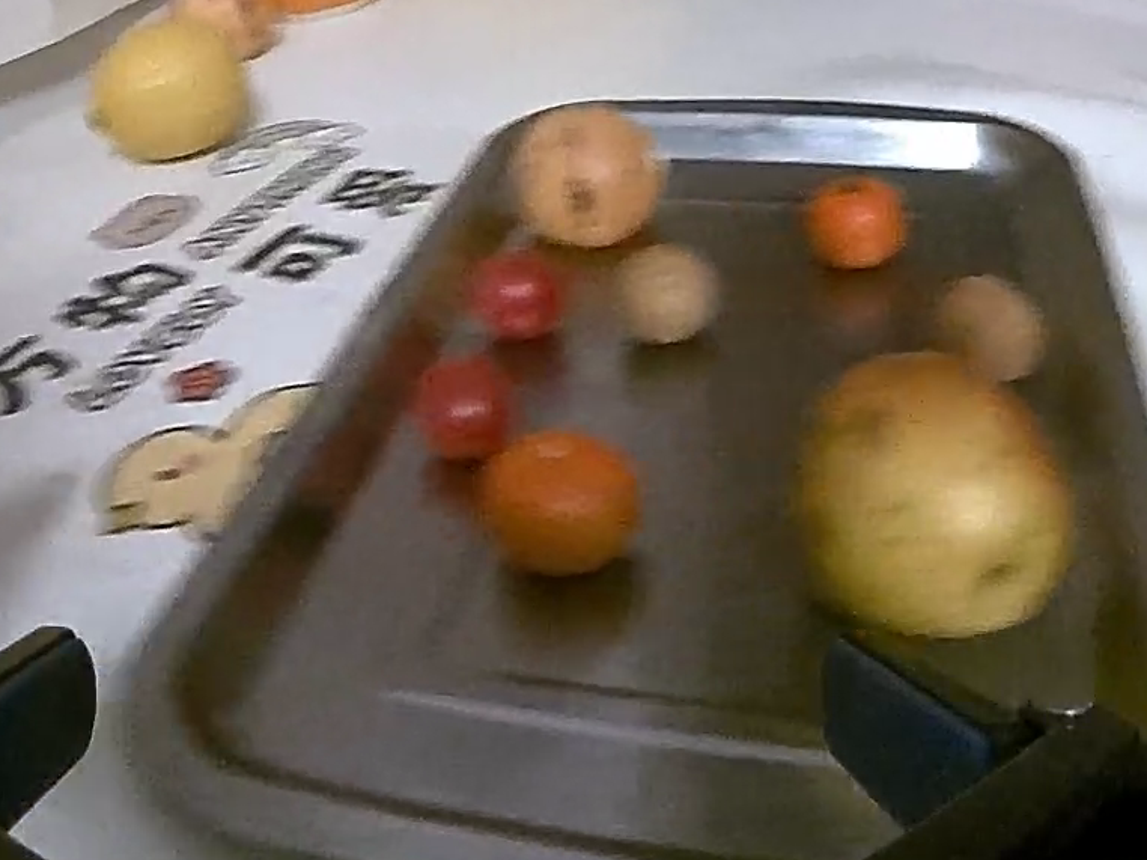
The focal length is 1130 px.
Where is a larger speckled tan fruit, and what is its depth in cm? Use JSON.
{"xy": [586, 178], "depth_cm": 32.6}
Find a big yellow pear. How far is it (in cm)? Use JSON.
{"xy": [932, 496], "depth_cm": 17.5}
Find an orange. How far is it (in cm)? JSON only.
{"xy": [562, 500], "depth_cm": 22.3}
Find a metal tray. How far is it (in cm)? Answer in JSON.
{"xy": [595, 774], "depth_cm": 19.2}
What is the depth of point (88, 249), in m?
0.381
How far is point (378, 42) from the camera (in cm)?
52.2
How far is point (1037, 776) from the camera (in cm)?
7.3
